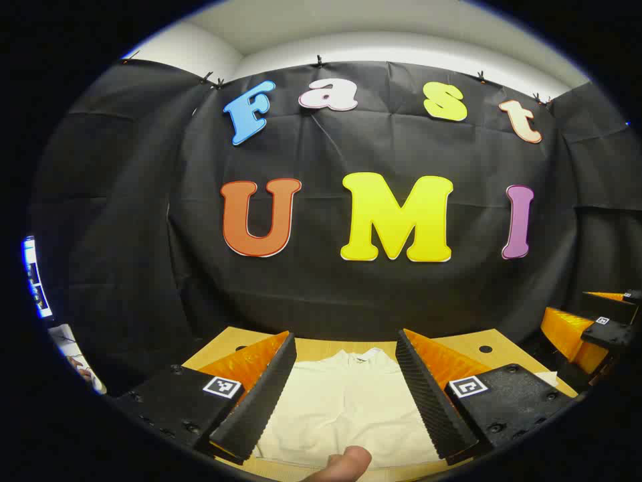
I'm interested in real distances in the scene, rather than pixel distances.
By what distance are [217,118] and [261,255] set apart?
704 millimetres

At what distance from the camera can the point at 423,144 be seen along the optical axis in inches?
22.83

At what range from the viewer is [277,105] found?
679mm

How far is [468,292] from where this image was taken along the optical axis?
57.4cm

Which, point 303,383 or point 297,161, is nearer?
point 303,383

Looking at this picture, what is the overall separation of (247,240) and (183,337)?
0.636 m

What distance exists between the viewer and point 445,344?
58.6 centimetres

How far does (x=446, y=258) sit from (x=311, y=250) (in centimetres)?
42.3

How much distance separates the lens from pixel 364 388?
15.99 inches

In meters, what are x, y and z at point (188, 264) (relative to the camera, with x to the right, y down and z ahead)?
(-0.554, 0.102, 0.767)

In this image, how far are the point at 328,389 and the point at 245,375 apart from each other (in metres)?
0.478

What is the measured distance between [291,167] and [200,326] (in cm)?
85.8

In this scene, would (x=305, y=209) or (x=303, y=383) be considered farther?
(x=305, y=209)

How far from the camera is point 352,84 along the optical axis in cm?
62.5

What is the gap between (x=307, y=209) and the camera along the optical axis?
26.20 inches

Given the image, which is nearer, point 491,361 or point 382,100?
point 491,361

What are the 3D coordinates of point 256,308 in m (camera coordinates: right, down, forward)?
(-0.241, 0.273, 0.722)

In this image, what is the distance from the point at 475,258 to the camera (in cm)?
55.4

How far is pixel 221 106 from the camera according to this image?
0.705 meters

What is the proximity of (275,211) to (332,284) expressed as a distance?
0.324m

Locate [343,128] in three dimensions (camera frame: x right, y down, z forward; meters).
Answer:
(0.062, -0.430, 0.631)
